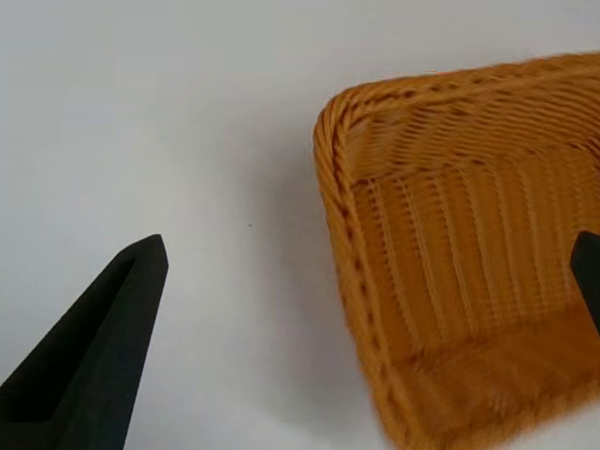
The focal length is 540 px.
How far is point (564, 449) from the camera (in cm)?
40.3
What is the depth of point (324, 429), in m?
0.334
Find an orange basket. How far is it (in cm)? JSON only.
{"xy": [487, 160], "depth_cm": 37.0}
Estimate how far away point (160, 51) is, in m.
0.307
